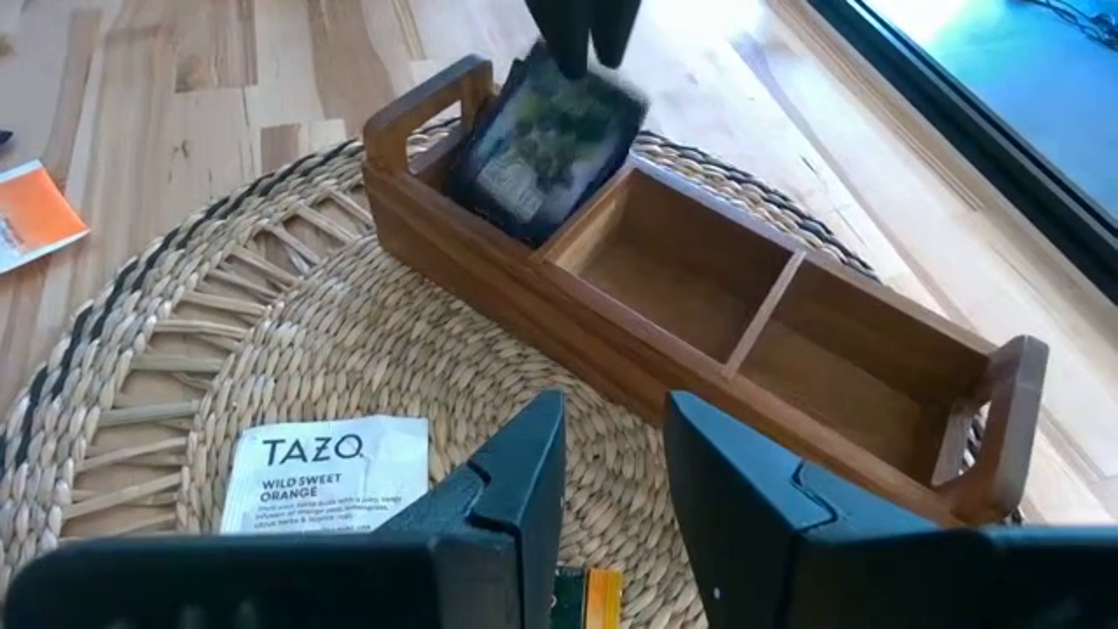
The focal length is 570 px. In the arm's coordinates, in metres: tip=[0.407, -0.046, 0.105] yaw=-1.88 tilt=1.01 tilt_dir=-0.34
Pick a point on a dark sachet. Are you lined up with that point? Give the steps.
Dark sachet: at (531, 144)
Going straight down, the gripper lands at: (587, 555)
Error right in the picture ≈ -0.024 m
Error up in the picture ≈ 0.145 m
Picture right, in the arm's axes = (cos(yaw), sin(yaw)) = (cos(-1.88), sin(-1.88)) = (-0.304, -0.953)
Picture up, in the arm's axes = (-sin(yaw), cos(yaw)) = (0.953, -0.304)
Move = error right · picture right + error up · picture up = -0.024 · (-0.304, -0.953) + 0.145 · (0.953, -0.304) = (0.145, -0.021) m
Goal = tip + move = (0.407, -0.046) + (0.145, -0.021) = (0.552, -0.067) m
Distance to move = √(0.145² + (-0.021)²) = 0.147 m
Lined up (within 0.02 m)? 0.147 ≥ 0.02, so no
